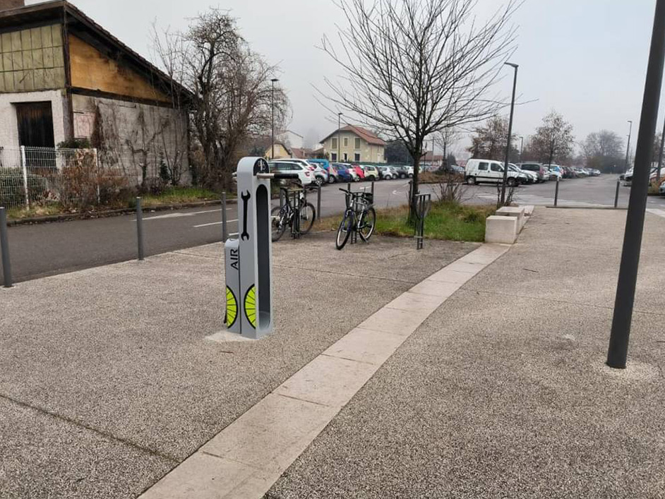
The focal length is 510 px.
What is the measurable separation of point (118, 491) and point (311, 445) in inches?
40.6

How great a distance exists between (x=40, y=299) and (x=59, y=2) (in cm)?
1555

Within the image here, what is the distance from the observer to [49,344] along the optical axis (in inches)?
178

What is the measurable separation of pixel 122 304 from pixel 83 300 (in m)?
0.54

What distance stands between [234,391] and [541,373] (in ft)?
7.67

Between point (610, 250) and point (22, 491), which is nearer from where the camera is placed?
point (22, 491)

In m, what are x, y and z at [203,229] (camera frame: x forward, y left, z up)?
(12.99, 3.29, 0.53)

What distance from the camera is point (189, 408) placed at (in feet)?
11.0

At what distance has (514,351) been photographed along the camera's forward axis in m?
4.40

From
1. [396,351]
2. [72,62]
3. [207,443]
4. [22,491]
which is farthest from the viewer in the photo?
[72,62]

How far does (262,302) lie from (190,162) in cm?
1993

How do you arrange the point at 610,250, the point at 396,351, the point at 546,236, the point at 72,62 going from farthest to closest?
the point at 72,62 → the point at 546,236 → the point at 610,250 → the point at 396,351

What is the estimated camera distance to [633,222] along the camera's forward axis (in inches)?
148

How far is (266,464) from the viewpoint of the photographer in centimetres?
277

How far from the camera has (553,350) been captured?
442 cm

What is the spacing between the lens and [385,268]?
7.83 meters

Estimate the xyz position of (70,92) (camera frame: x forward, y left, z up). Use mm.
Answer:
(18022, 9284, 5554)

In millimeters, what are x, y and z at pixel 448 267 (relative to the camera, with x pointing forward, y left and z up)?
(7970, -1829, -276)

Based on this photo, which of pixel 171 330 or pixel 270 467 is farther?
pixel 171 330

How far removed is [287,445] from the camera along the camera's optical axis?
2959 millimetres

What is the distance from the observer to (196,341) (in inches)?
182

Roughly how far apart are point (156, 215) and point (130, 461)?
1435 cm
